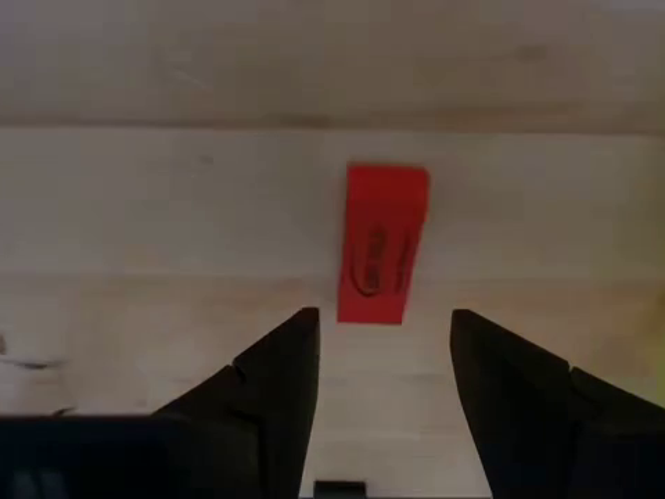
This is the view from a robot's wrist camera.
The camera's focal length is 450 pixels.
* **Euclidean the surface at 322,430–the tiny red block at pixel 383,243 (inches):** 4
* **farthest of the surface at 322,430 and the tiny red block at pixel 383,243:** surface at 322,430
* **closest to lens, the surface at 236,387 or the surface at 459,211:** surface at 236,387
